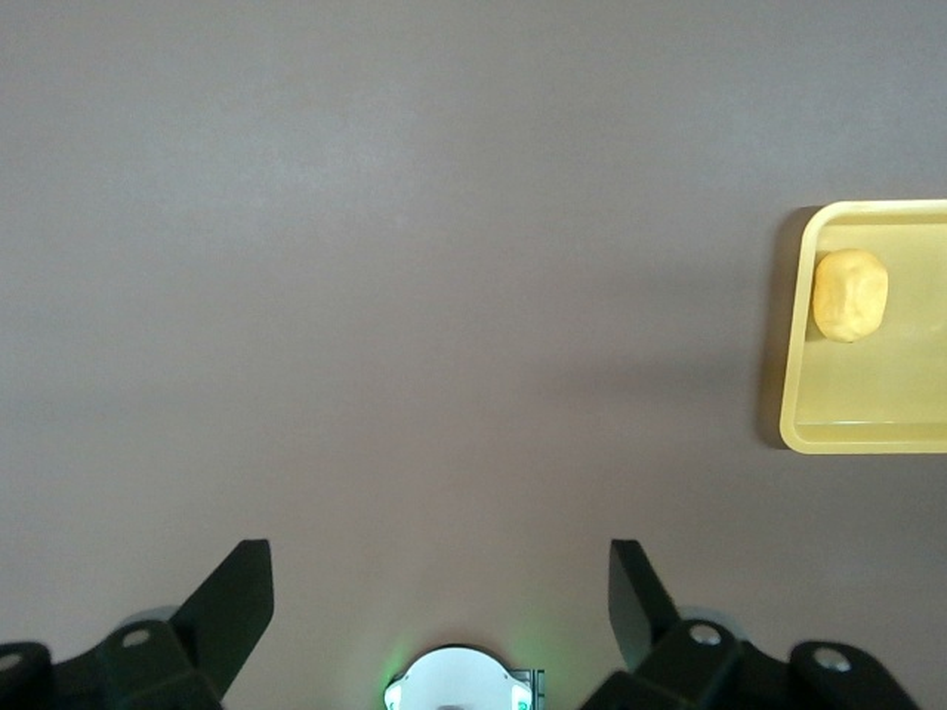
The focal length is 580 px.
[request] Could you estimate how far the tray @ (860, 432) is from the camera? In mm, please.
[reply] From the viewpoint of this photo, the tray @ (860, 432) is 626 millimeters away.
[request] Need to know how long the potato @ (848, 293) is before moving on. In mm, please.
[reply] The length of the potato @ (848, 293) is about 92 millimeters.
